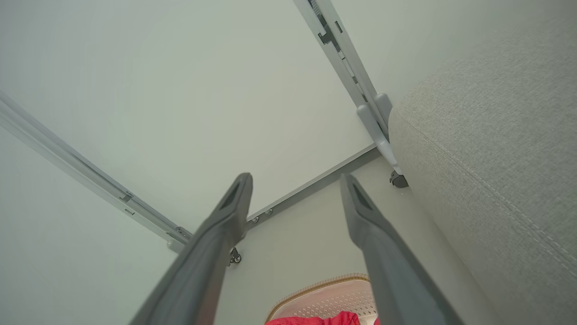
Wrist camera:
Comparing how far pixel (275, 272) and pixel (456, 71) are from the camera, the farther is pixel (275, 272).
Comparing how far pixel (192, 153) and pixel (475, 139) are from the camera, the farther is pixel (192, 153).
Comparing how far pixel (132, 138) and pixel (353, 257) are from the camera, the farther is pixel (132, 138).
The depth of pixel (215, 112) is 756 millimetres.
